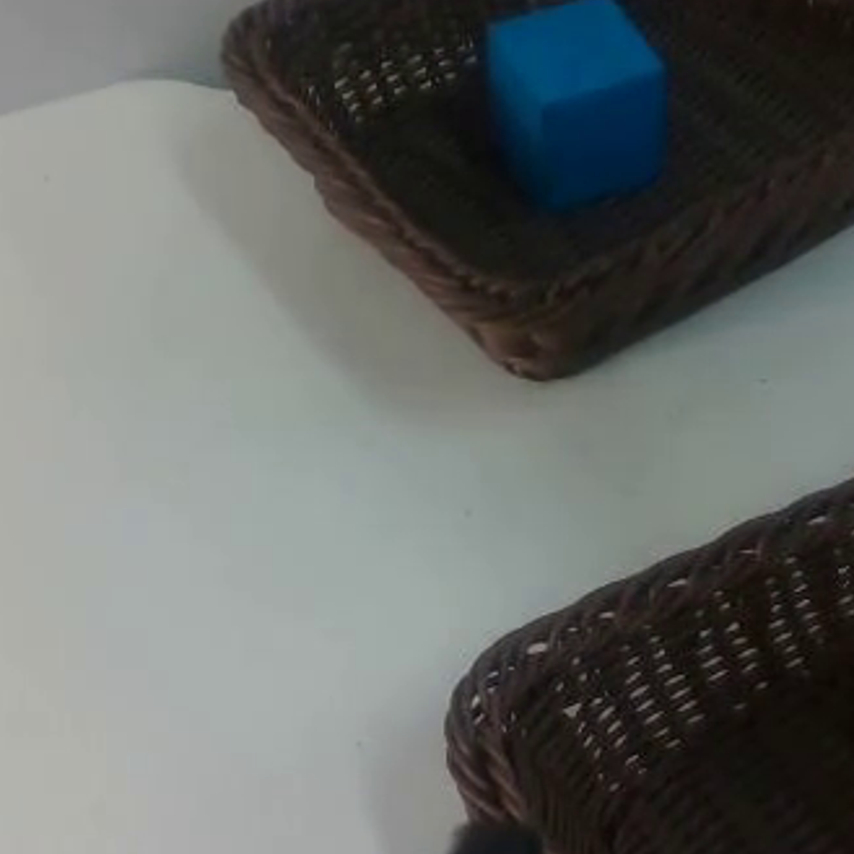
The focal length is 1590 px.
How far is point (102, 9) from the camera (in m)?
0.638
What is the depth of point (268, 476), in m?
0.542
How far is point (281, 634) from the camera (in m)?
0.503
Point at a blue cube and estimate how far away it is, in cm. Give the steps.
Position in the image: (577, 84)
Opposite edges: (556, 9), (605, 195)
Size in pixels = √((605 - 556)² + (195 - 9)²) = 192 px
Physical size ≈ 6.9 cm
Distance = focal length · physical size / size in pixels = 1590 · 6.9 / 192 = 57.1 cm
